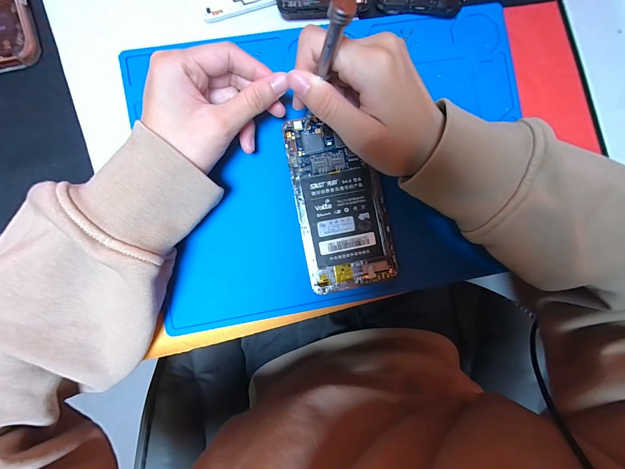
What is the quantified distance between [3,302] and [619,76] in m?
0.49

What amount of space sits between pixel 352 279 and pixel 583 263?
0.17 metres

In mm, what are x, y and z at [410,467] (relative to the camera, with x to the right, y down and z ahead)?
(85, 201, 246)

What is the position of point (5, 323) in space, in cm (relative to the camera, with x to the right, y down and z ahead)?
(-17.9, 5.2, 16.6)

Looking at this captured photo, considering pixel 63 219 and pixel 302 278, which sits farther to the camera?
pixel 302 278

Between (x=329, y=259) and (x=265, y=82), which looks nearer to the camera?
(x=265, y=82)

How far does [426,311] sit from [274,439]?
366 mm

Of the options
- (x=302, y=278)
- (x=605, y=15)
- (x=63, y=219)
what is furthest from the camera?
(x=605, y=15)

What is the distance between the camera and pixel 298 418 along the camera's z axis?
0.29 meters

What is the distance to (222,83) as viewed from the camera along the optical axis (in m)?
0.20

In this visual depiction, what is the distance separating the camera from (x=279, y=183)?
0.758ft

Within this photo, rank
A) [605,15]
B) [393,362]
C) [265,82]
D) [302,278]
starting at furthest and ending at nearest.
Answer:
1. [393,362]
2. [605,15]
3. [302,278]
4. [265,82]

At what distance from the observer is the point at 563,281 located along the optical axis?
215mm

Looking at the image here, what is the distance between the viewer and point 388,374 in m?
0.39

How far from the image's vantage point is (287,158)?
230 millimetres

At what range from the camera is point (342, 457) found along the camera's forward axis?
29.5cm

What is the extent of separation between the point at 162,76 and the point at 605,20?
371 millimetres

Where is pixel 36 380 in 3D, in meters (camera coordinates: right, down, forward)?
(-0.183, 0.097, 0.189)

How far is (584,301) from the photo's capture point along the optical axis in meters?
0.25

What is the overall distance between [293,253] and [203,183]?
87 millimetres

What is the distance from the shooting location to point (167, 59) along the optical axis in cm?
16.5

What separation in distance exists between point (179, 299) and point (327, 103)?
7.15 inches

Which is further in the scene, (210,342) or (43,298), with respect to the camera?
(210,342)
